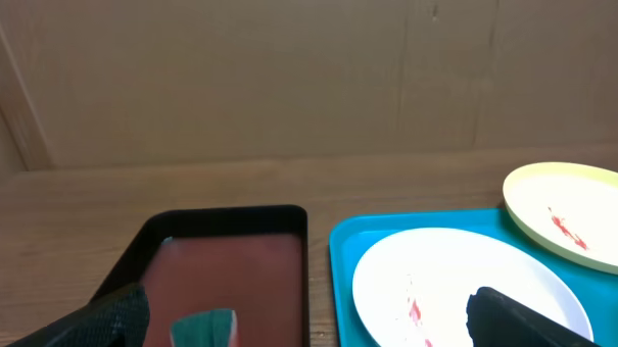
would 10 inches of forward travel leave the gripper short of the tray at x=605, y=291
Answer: No.
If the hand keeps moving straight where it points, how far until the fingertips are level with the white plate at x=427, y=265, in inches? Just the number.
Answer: 7.7
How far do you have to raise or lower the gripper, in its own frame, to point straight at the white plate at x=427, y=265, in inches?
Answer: down by 6.0
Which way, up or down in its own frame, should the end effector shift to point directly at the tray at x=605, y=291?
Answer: down
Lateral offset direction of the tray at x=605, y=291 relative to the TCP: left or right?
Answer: right
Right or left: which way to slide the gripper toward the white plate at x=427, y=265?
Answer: right
